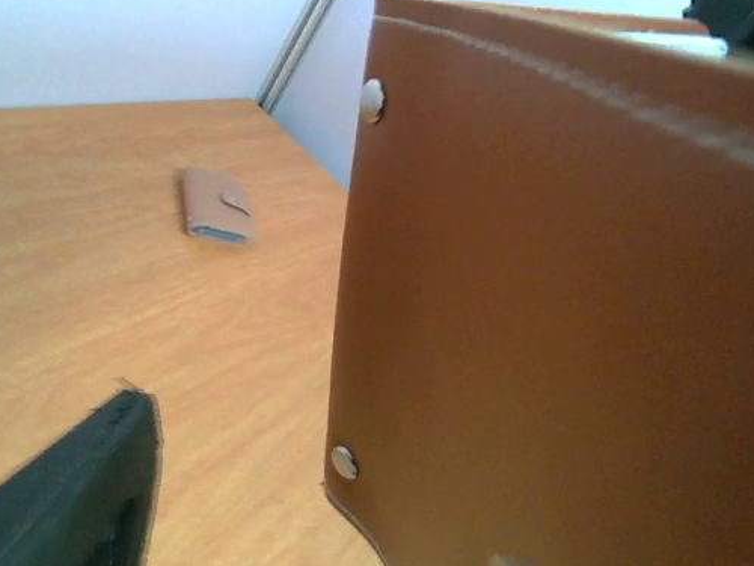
Prompt: how to center the jaws on the small metal snap seen at (371,94)? left or right, up or down, how much
In centimeters, please.
Response: right 1.0 / up 4.9

Prompt: How far past the fingertips, in the pointing direction, is the small metal snap seen at (371,94) in centimeters? Number only.
Response: 1.7

